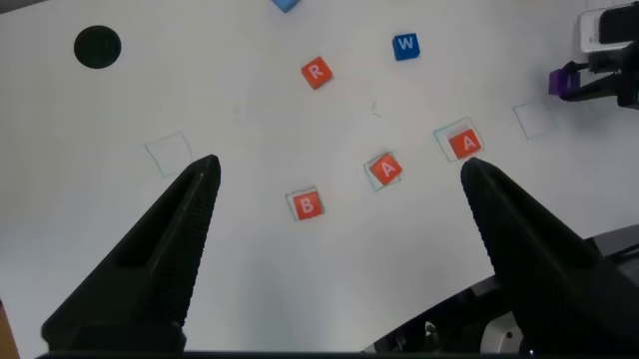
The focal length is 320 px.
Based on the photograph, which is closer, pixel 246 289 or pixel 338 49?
pixel 246 289

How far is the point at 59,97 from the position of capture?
0.411 m

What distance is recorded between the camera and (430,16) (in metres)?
0.455

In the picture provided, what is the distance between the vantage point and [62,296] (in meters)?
0.389

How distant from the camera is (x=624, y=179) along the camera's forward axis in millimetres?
455

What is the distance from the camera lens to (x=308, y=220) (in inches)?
16.41

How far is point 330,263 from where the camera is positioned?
414 mm

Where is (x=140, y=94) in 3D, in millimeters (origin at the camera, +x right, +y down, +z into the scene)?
(-226, -110, 418)

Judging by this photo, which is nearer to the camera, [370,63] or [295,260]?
[295,260]

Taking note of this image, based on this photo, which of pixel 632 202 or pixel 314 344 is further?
pixel 632 202

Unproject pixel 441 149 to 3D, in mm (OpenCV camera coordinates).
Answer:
(175, -40, 438)

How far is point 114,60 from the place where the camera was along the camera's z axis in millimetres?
419

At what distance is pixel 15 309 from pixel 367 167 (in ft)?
1.525

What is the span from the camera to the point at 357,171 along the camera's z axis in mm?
428

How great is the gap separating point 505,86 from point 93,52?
563mm

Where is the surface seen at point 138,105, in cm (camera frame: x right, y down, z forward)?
(-22.8, -9.5, 41.7)

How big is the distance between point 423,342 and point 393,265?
0.111m

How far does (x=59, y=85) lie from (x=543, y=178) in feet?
2.170

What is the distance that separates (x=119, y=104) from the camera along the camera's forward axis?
415 millimetres

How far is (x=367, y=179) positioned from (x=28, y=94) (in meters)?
0.451

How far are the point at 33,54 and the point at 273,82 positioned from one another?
311mm
